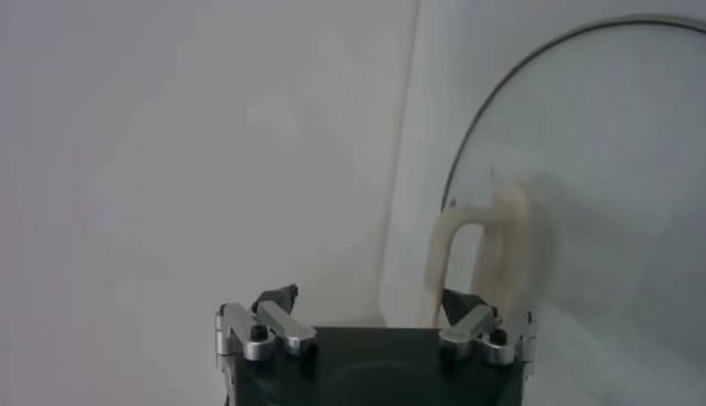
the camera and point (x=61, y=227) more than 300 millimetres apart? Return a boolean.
true

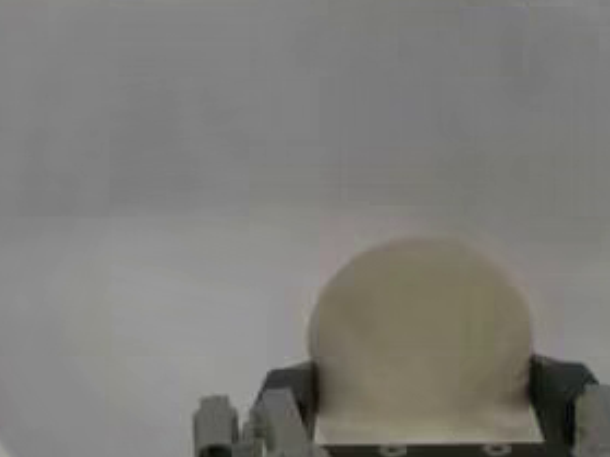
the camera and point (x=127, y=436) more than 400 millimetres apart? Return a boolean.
false

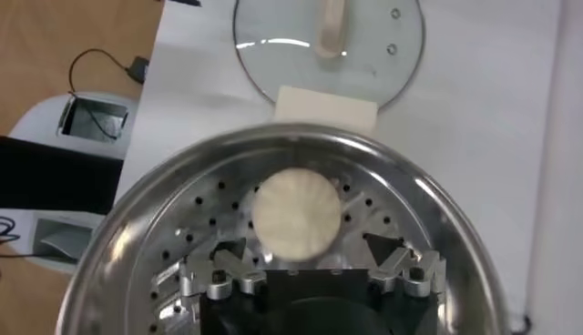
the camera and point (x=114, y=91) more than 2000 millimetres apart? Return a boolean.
false

